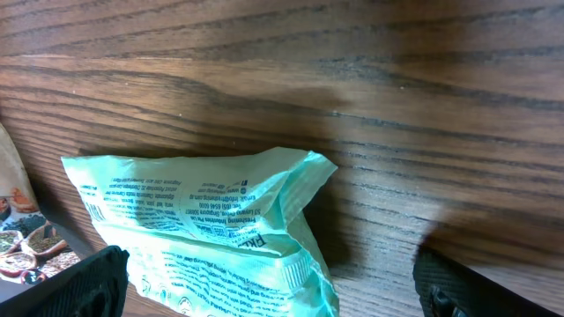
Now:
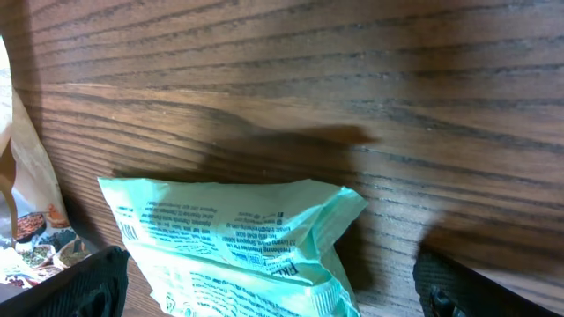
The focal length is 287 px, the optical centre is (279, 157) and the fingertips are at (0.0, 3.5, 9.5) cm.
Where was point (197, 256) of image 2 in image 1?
[167, 234]
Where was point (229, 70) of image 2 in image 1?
[190, 32]
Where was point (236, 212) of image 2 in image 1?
[200, 183]
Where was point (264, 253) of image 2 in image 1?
[229, 224]
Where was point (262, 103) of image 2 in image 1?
[226, 68]
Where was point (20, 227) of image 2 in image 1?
out of view
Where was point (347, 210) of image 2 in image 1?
[315, 176]
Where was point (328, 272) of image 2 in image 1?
[297, 242]
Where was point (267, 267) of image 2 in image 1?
[232, 239]
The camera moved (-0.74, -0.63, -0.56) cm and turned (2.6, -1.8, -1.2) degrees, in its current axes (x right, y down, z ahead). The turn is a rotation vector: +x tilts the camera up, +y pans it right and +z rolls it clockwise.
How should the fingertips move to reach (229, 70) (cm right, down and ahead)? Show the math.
In image 1: (190, 32)
Lens distortion: small
Corrected for the turn = (190, 32) rotated by (-2.6, 1.8, 1.2) degrees = (204, 47)
Parallax in x = 204 − 229 = -25 px
Pixels from centre = 204 − 279 = -75 px
Depth = (focal length × move right − pixels from centre × move ahead) / parallax = (287 × (-0.74) − (-75) × (-0.56)) / (-25) = (-212.38 − 42) / (-25) = -254.38 / (-25) = 10.2 cm
Right of the camera = (x − centre x) × depth / focal length = (229 − 279) × 10.2 / 287 = -1.8 cm
Down from the camera = (y − centre y) × depth / focal length = (70 − 157) × 10.2 / 287 = -3.1 cm
From the fingertips = (right, down, depth) − fingertips = (-1.8, -3.1, 10.2) − (0.0, 3.5, 9.5) = (-1.8, -6.6, 0.7) cm
If I closed now, would that point be between the fingertips? no
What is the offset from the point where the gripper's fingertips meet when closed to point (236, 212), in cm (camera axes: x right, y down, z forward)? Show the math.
In image 1: (200, 183)
Lens distortion: small
Corrected for the turn = (200, 183) rotated by (-2.6, 1.8, 1.2) degrees = (209, 194)
Parallax in x = 209 − 236 = -27 px
Pixels from centre = 209 − 279 = -70 px
Depth = (focal length × move right − pixels from centre × move ahead) / parallax = (287 × (-0.74) − (-70) × (-0.56)) / (-27) = (-212.38 − 39.2) / (-27) = -251.58 / (-27) = 9.3 cm
Right of the camera = (x − centre x) × depth / focal length = (236 − 279) × 9.3 / 287 = -1.4 cm
Down from the camera = (y − centre y) × depth / focal length = (212 − 157) × 9.3 / 287 = 1.8 cm
From the fingertips = (right, down, depth) − fingertips = (-1.4, 1.8, 9.3) − (0.0, 3.5, 9.5) = (-1.4, -1.7, -0.2) cm
If I closed now, would that point be between the fingertips? maybe
